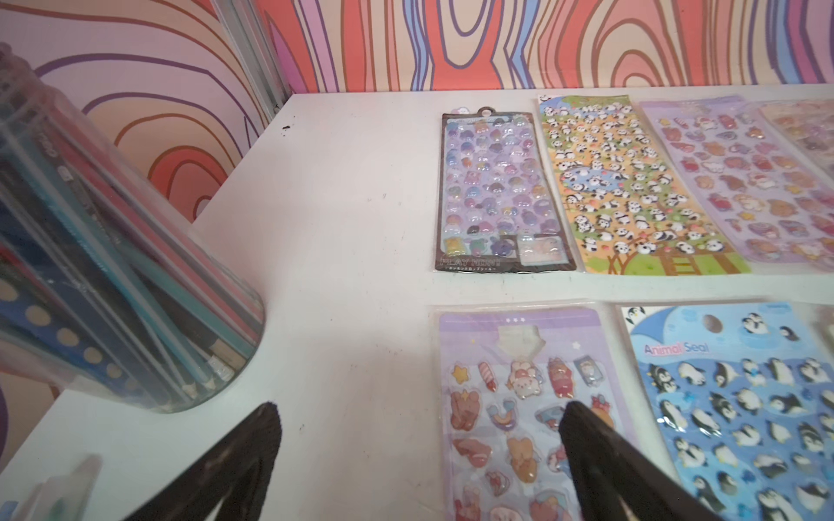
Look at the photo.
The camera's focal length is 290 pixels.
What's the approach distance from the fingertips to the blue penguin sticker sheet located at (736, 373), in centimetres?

Something like 4.9 cm.

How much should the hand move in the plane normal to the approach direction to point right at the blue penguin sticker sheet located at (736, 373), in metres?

Shift 0.169 m to the right and 0.033 m down.

